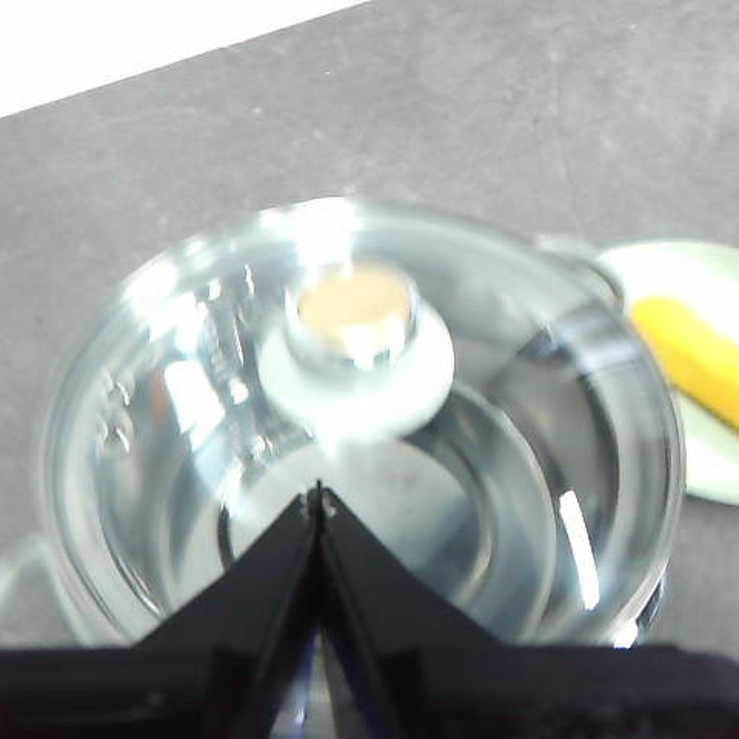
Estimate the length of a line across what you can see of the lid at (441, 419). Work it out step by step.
True size ≈ 24.3 cm
Edges: (48, 419), (675, 419)
Size in the image = 675 − 48 = 627 px
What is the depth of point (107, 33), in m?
0.69
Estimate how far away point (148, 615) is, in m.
0.23
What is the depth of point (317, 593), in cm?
11.4
